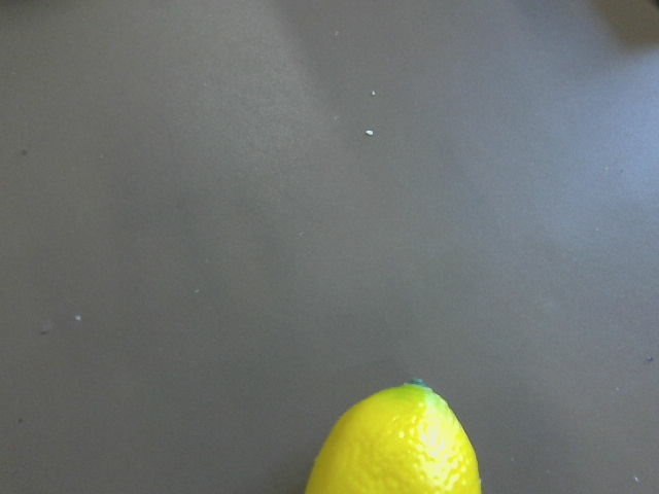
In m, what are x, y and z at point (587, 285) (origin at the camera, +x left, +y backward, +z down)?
(-0.122, -0.226, 0.019)

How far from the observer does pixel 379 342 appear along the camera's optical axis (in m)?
0.220

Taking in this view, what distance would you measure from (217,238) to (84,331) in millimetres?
75

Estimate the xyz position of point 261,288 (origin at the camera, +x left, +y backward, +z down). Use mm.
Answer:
(33, -228, 21)

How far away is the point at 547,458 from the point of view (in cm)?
20.6

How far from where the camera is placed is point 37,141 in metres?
0.251

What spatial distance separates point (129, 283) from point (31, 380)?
6.0 cm

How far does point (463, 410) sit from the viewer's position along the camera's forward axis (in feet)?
0.694

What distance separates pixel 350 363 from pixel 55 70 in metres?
0.226

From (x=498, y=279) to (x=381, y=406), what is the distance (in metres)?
0.093

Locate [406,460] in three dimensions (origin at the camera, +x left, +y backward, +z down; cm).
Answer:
(-2.4, -15.4, 7.0)

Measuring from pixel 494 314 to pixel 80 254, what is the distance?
20.2 centimetres

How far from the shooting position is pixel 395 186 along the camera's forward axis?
241mm

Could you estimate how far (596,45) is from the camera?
0.263 metres

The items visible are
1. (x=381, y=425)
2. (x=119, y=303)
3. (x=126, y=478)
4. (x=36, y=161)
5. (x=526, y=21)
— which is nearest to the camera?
(x=381, y=425)

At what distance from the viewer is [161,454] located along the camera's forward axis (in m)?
0.208

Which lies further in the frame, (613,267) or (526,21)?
(526,21)

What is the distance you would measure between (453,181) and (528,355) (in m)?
0.091

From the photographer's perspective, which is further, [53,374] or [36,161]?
[36,161]

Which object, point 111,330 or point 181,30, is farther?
point 181,30

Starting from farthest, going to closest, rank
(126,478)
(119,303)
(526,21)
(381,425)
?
(526,21) > (119,303) > (126,478) > (381,425)

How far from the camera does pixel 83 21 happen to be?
0.272 meters

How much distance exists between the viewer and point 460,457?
16.2 centimetres
